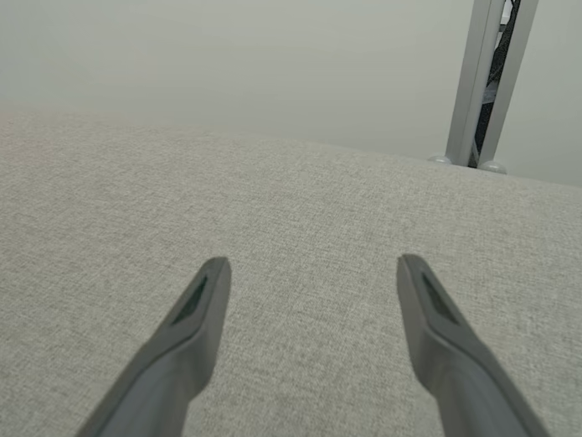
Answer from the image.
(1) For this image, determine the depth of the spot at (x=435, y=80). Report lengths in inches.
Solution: 20.7 in.
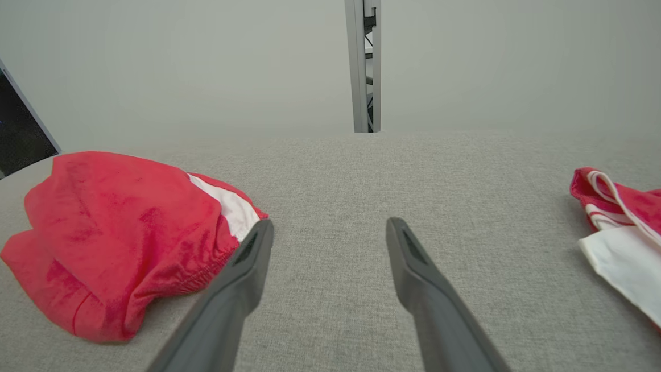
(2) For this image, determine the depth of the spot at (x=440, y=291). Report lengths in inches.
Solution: 2.9 in.
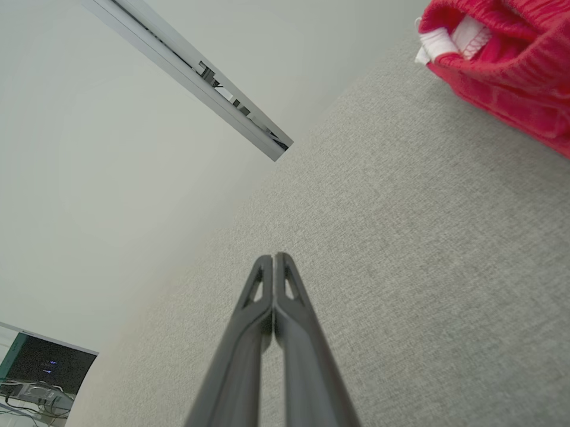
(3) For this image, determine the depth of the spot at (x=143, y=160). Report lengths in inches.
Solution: 25.8 in.
